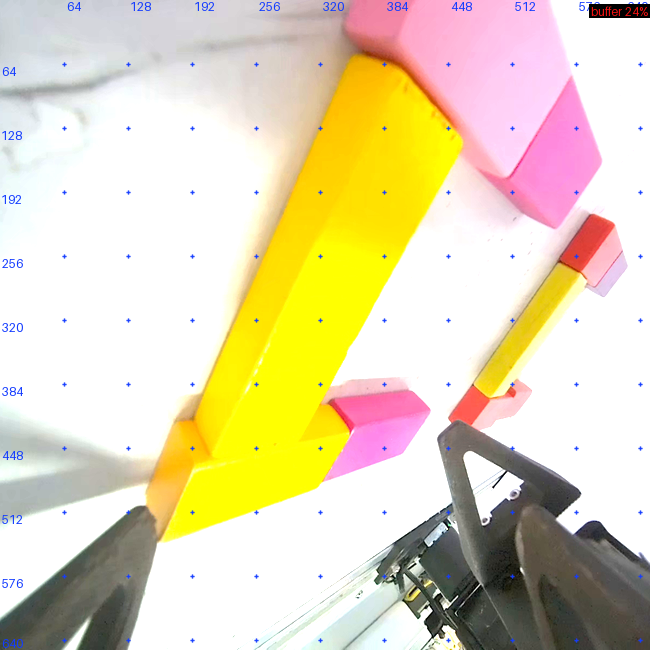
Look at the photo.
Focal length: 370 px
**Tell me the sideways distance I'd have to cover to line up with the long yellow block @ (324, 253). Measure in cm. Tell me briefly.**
Looks like 0.3 centimeters to the left.

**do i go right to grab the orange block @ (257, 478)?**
no

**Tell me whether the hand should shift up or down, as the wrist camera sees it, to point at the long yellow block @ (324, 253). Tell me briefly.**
That's a move up.

